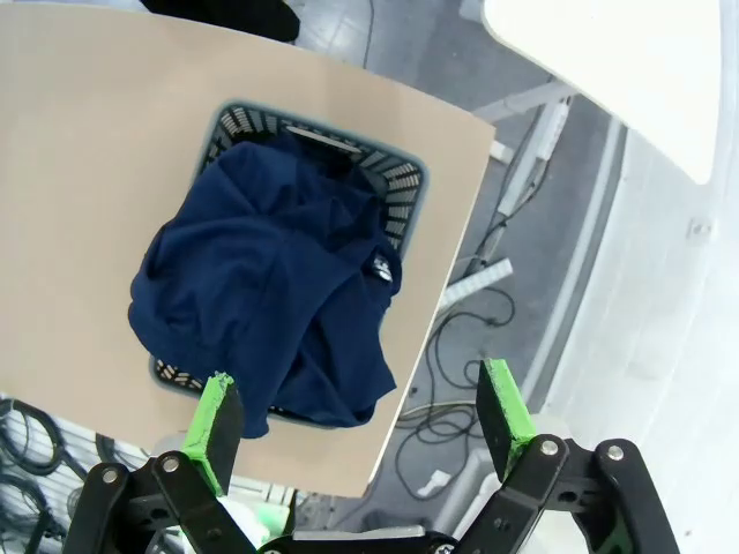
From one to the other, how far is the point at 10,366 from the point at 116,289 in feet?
0.806

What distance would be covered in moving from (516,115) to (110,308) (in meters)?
1.512

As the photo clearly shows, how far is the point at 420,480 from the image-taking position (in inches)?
67.84

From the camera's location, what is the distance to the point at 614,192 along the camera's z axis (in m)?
1.574

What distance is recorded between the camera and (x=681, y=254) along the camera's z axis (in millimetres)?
1164

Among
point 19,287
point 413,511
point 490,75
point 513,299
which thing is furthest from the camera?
point 413,511

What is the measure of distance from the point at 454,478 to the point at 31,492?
1.658m

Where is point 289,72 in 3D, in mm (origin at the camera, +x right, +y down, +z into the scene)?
(-100, -275, 477)

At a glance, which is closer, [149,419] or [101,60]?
[101,60]

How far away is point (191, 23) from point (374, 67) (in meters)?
1.036

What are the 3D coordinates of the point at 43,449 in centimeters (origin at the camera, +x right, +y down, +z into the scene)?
(-67.0, 32.9, 63.6)

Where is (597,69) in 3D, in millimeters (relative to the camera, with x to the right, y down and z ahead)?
(384, -369, 565)

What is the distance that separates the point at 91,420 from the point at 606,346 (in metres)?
1.601

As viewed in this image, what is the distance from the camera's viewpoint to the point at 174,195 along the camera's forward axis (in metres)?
0.482

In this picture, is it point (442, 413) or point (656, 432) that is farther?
point (442, 413)

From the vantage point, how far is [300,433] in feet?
1.896

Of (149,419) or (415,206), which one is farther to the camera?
(149,419)

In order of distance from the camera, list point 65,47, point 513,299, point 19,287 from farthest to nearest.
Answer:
point 513,299 > point 19,287 > point 65,47

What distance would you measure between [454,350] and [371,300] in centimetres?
133.1

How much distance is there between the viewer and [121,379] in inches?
20.16

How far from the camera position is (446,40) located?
136.3 centimetres

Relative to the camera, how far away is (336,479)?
1.985ft

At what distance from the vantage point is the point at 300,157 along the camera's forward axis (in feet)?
1.364
